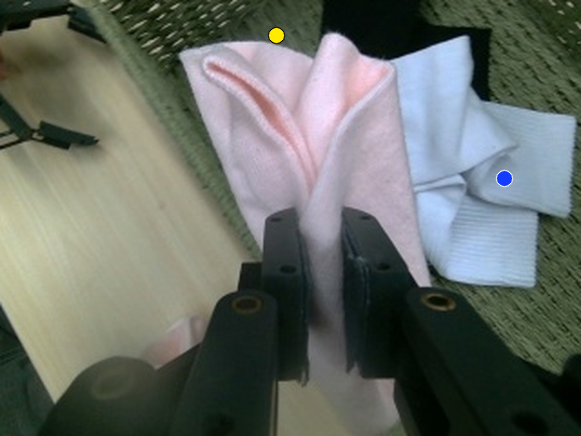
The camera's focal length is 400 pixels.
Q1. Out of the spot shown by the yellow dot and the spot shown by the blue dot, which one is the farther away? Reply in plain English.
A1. Probably the spot shown by the yellow dot.

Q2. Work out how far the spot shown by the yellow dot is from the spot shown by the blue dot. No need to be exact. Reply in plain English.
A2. Looks like 19 centimeters.

